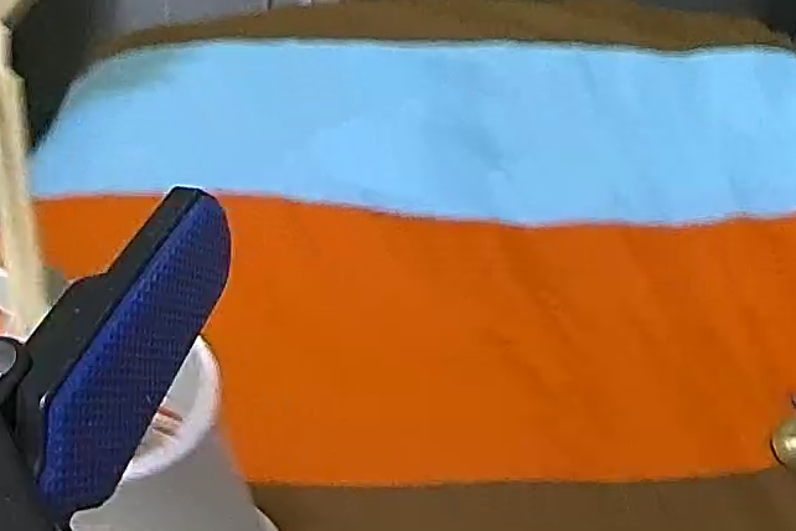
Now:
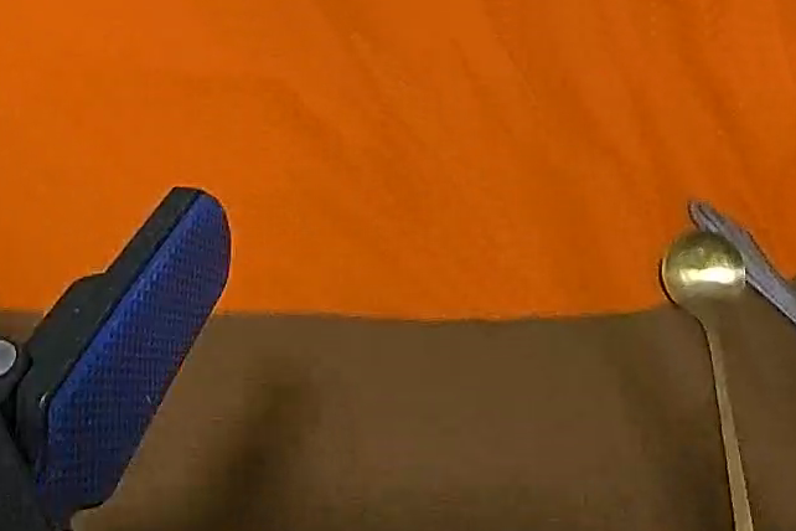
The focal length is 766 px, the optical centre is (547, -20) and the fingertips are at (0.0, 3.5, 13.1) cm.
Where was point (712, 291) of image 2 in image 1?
out of view
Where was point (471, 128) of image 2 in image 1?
[627, 346]
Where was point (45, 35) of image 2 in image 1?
[286, 278]
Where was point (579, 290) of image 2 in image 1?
[711, 457]
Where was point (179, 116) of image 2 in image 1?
[396, 344]
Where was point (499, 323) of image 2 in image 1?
[653, 482]
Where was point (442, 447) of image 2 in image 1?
out of view
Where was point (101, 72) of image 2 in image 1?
[337, 309]
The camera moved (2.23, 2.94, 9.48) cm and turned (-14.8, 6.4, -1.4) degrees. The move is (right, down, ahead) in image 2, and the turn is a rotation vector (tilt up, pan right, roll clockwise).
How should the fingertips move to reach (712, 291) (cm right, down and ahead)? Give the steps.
Match in image 1: out of view, so can't triangulate
Estimated depth ≈ 22.3 cm
Right of the camera ≈ 5.2 cm
Down from the camera ≈ 9.8 cm
From the fingertips = (right, down, depth) − fingertips = (5.2, 9.8, 22.3) − (0.0, 3.5, 13.1) = (5.2, 6.3, 9.2) cm
Would the fingertips close on that exact spot? no
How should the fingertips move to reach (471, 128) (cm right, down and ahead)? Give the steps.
Match in image 1: (627, 346)
Lens distortion: too large to triangulate
Estimated depth ≈ 25.9 cm
Right of the camera = (x − centre x) × depth / focal length = (471 − 547) × 25.9 / 766 = -2.6 cm
Down from the camera = (y − centre y) × depth / focal length = (128 − (-20)) × 25.9 / 766 = 5.0 cm
From the fingertips = (right, down, depth) − fingertips = (-2.6, 5.0, 25.9) − (0.0, 3.5, 13.1) = (-2.6, 1.5, 12.8) cm
Would the fingertips close on that exact spot? no
